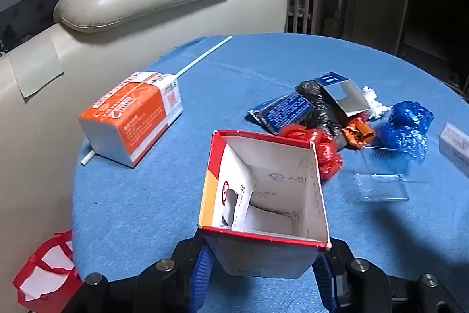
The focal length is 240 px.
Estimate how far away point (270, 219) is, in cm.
13.9
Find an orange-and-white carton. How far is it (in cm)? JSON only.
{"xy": [133, 117], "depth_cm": 26.1}
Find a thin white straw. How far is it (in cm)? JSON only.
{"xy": [204, 55], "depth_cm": 55.8}
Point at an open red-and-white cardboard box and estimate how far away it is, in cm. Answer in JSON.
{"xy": [266, 194], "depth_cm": 13.3}
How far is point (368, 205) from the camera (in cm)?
25.2
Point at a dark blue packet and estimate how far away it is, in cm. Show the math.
Pixel: (288, 111)
Edges: (257, 125), (307, 99)
Size in pixels = sqrt((307 - 257)**2 + (125 - 99)**2) = 56 px
Real size ~ 8.1 cm
Depth = focal length * real size / size in pixels = 240 * 8.1 / 56 = 34.7 cm
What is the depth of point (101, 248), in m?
0.202
